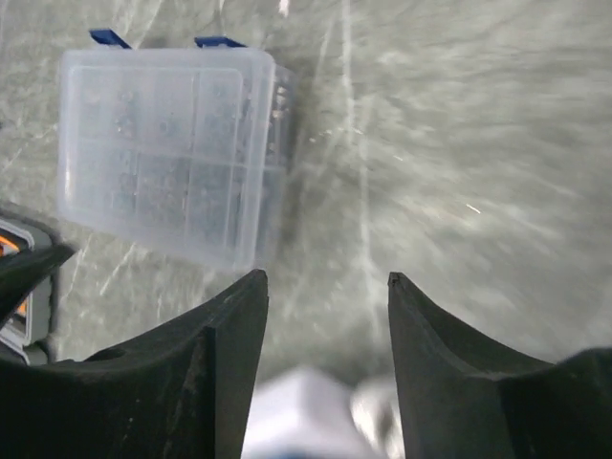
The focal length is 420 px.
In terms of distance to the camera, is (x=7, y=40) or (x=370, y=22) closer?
(x=370, y=22)

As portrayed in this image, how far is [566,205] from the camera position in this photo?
19.3cm

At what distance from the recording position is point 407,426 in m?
0.098

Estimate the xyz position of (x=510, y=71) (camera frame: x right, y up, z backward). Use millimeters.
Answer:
(105, 81, -203)

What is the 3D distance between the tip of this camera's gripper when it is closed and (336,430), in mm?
104

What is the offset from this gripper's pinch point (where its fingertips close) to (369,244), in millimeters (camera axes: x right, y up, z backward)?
(32, 9, -105)

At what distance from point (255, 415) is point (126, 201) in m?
0.206

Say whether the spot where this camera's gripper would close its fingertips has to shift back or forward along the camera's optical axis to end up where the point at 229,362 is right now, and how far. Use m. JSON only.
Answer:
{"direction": "back", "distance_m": 0.047}

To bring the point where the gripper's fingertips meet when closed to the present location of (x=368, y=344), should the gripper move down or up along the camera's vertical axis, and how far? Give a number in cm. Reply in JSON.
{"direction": "down", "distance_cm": 5.5}

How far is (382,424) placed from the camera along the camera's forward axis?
202 millimetres

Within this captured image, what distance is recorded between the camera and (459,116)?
219 millimetres

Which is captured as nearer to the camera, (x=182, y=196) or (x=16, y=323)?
(x=182, y=196)

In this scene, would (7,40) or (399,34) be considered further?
(7,40)

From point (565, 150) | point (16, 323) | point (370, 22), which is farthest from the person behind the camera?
point (16, 323)

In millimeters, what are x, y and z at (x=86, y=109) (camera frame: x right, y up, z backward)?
(-181, 100, -358)

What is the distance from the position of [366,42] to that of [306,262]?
0.471 ft

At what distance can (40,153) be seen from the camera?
1.495ft

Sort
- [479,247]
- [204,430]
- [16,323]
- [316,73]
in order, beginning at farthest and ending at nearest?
[16,323] → [316,73] → [479,247] → [204,430]

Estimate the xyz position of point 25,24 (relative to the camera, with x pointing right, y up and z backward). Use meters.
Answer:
(-0.290, 0.213, -0.453)

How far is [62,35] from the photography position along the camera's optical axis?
419 millimetres

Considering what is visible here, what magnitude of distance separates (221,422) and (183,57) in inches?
10.07

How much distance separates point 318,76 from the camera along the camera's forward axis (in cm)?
26.5

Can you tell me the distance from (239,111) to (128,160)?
124 millimetres

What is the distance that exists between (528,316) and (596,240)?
51mm

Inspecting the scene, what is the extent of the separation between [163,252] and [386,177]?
8.27 inches

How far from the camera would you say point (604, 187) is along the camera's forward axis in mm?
184

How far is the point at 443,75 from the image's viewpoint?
8.74 inches
